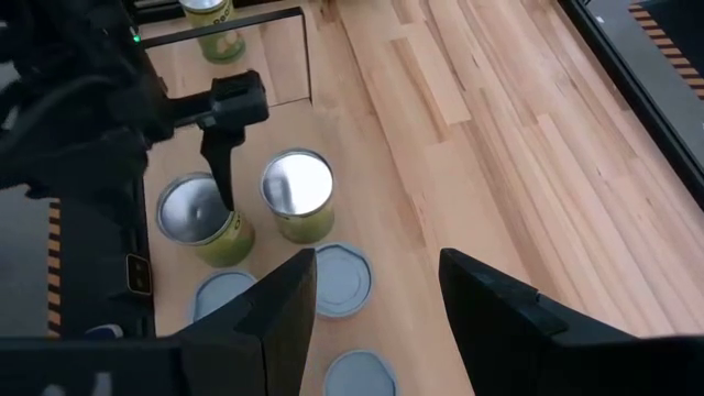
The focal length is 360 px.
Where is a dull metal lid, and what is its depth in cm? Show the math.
Position in the image: (297, 177)
Endpoints: (261, 182), (332, 182)
Apparent span = 332 - 261 = 71 px
Physical span ≈ 6.6 cm
Distance from the camera = focal length * physical span / apparent span = 360 * 6.6 / 71 = 33.5 cm
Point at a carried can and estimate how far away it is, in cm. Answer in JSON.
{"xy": [223, 43], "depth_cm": 52.5}
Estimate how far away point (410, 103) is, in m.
0.54
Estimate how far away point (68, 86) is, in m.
0.17
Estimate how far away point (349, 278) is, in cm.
31.4
